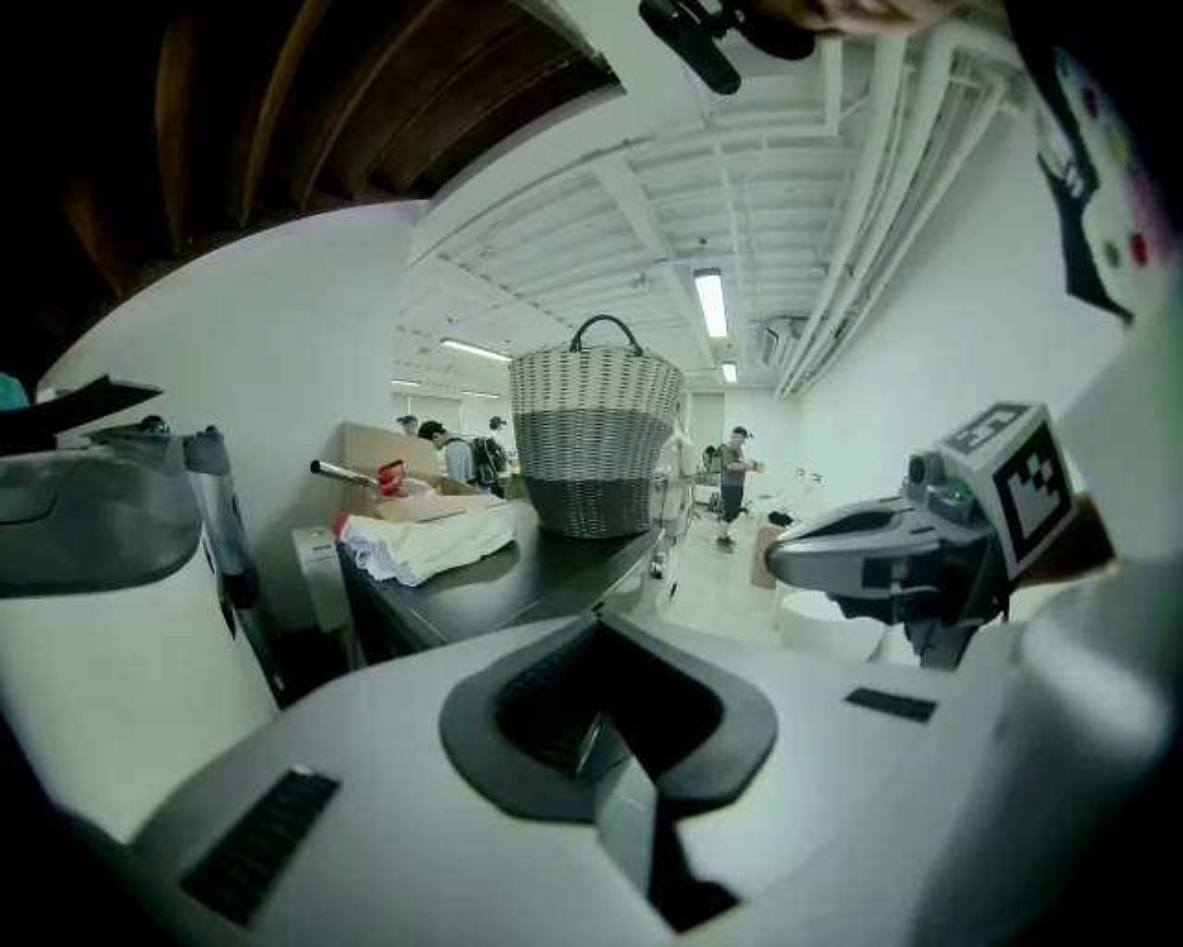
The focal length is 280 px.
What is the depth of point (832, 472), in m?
2.44
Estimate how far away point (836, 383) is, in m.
2.40
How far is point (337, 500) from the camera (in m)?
1.07
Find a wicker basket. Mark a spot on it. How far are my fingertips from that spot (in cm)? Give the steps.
Where the fingertips would meet: at (610, 603), depth ≈ 11.0 cm
Wicker basket: at (594, 413), depth ≈ 55.6 cm
Forward = object depth − fingertip depth = 55.6 − 11.0 = 44.6 cm
Right of the fingertips ≈ -0.1 cm
Down from the fingertips ≈ -17.9 cm
Total distance = √(forward² + right² + down²) = √(44.6² + (-0.1)² + (-17.9)²) = 48.1 cm
